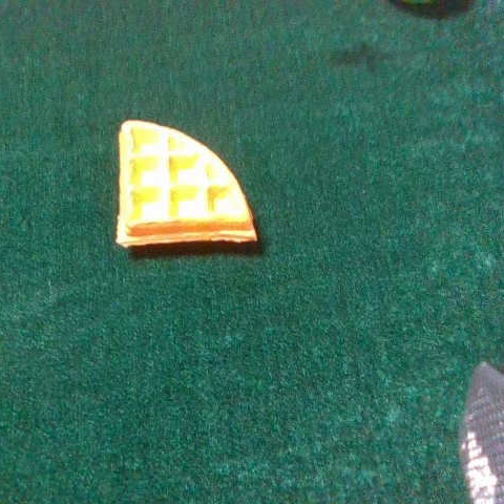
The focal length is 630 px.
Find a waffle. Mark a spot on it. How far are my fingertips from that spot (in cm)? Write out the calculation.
Where the fingertips would meet: at (219, 411), depth ≈ 12.4 cm
Waffle: at (182, 196), depth ≈ 39.2 cm
Forward = object depth - fingertip depth = 39.2 - 12.4 = 26.8 cm
Right of the fingertips ≈ -1.6 cm
Down from the fingertips ≈ -6.7 cm
Straight-line distance = √(forward² + right² + down²) = √(26.8² + (-1.6)² + (-6.7)²) = 27.7 cm
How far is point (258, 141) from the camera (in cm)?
44.7
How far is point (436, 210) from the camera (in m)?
0.425
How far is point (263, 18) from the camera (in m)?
0.495
